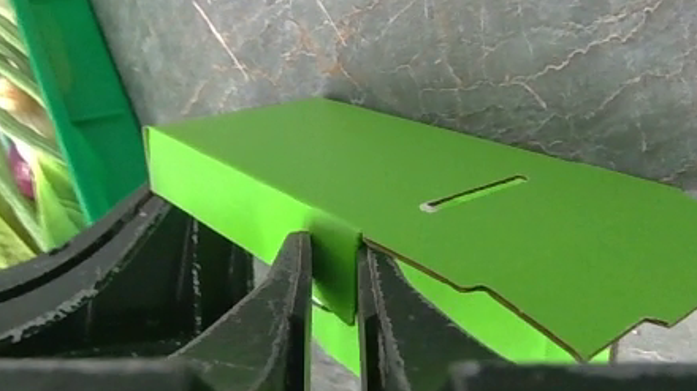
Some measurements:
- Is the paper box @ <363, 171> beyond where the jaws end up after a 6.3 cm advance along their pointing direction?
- no
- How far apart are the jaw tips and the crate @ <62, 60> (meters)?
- 0.40 m
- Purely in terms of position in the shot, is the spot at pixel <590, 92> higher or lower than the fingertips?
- higher
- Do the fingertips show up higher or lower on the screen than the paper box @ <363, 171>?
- lower
